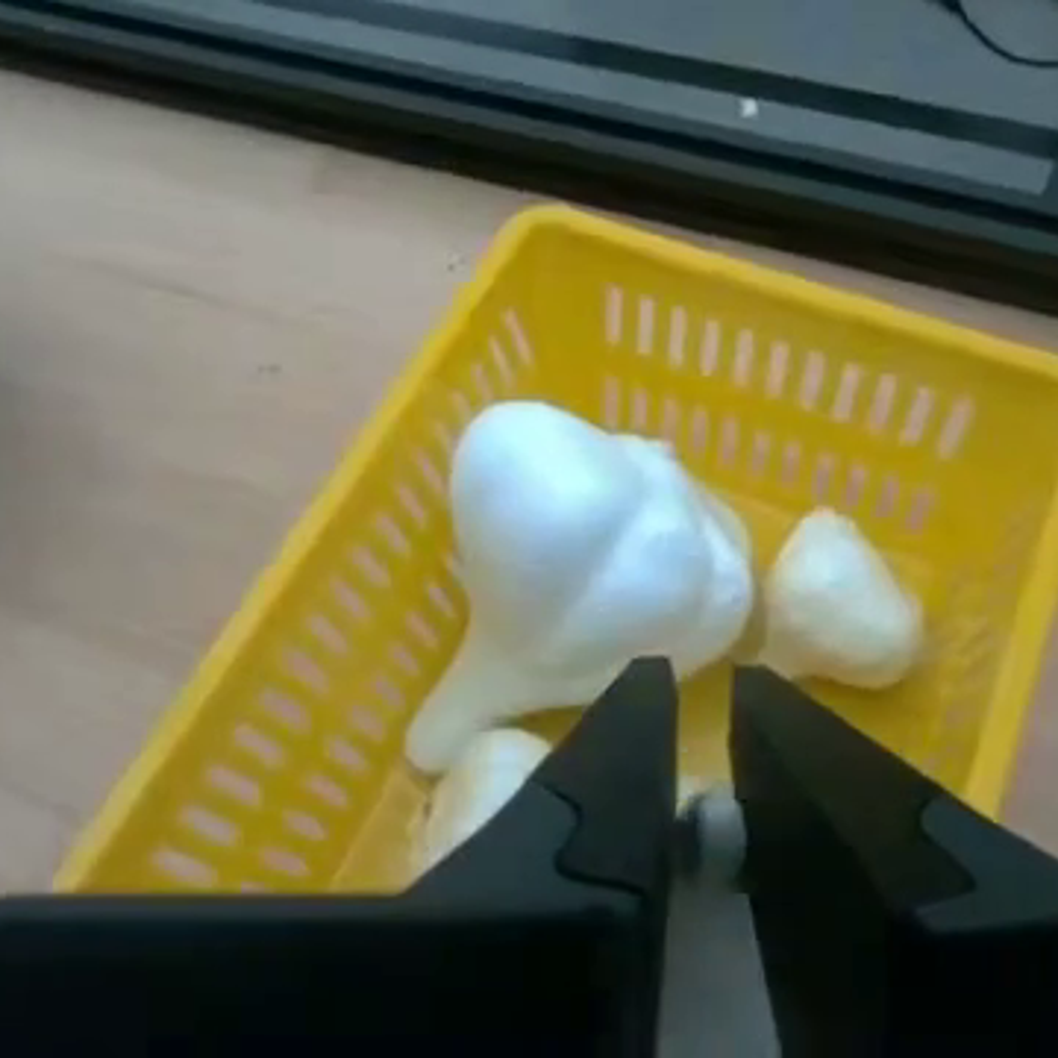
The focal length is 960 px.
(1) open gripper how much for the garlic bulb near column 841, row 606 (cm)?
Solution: 3.0 centimeters
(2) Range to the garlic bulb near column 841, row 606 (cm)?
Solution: 17.0 centimeters
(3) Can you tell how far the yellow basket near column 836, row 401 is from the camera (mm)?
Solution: 183 millimeters
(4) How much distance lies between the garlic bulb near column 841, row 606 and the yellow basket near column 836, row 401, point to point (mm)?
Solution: 40 millimeters
